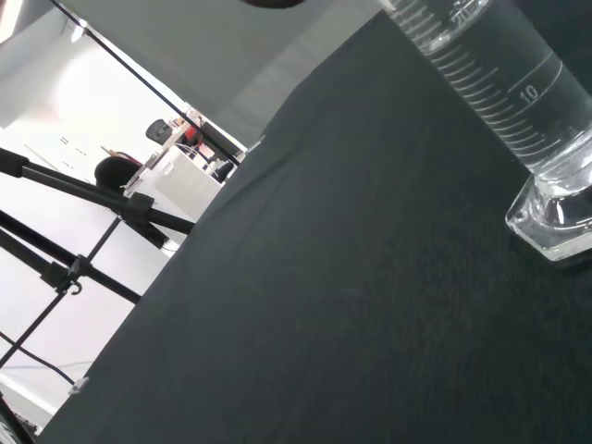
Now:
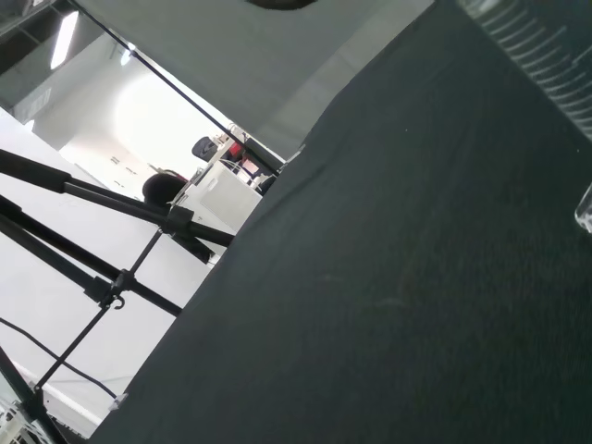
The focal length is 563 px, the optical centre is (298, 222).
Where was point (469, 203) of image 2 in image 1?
[419, 202]
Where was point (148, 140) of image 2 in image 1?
[100, 120]
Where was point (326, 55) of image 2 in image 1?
[285, 43]
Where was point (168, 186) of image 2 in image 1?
[122, 169]
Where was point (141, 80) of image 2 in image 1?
[89, 56]
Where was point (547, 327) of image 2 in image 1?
[479, 314]
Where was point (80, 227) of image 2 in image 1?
[29, 210]
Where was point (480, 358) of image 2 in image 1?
[424, 340]
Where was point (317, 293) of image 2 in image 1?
[280, 282]
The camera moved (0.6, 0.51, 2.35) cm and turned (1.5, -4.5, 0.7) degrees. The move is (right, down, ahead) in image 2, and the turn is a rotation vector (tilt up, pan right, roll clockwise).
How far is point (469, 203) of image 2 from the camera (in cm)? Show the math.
Same point in image 1: (419, 202)
Lens distortion: small
With the camera's turn undone = (419, 202) rotated by (-1.5, 4.5, -0.7) degrees = (466, 215)
Disparity in y = 215 - 203 = 12 px
Pixels from centre = 215 - 222 = -7 px
Depth = (focal length × move down - pixels from centre × move ahead) / disparity = (563 × 0.51 - (-7) × 2.35) / 12 = (287.13 - (-16.45)) / 12 = 303.58 / 12 = 25.3 cm
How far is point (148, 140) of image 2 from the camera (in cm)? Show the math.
Same point in image 1: (100, 120)
Lens distortion: small
With the camera's turn undone = (100, 120) rotated by (-1.5, 4.5, -0.7) degrees = (148, 140)
Disparity in x = 148 - 148 = 0 px, too small to triangulate
Estimated depth ≈ 760.9 cm
